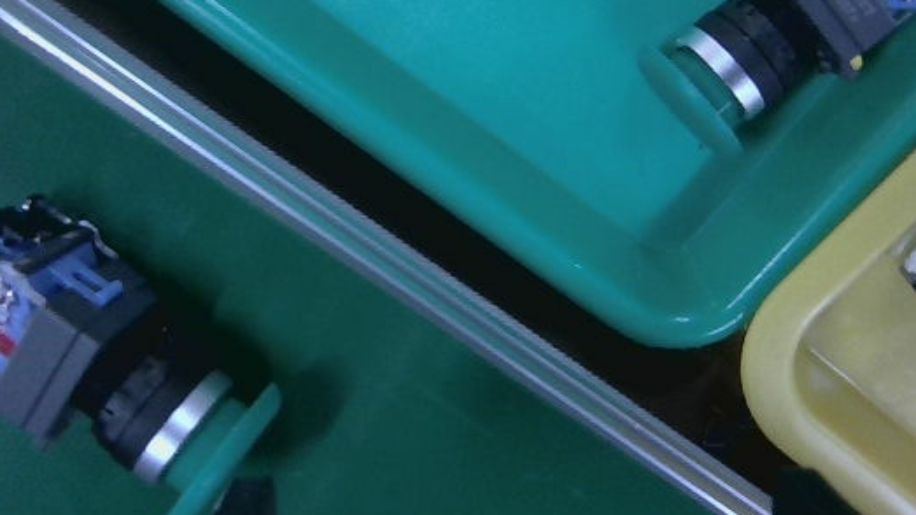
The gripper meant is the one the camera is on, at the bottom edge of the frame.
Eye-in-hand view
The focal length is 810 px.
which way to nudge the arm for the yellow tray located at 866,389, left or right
right

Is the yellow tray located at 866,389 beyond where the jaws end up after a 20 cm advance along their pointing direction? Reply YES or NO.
NO

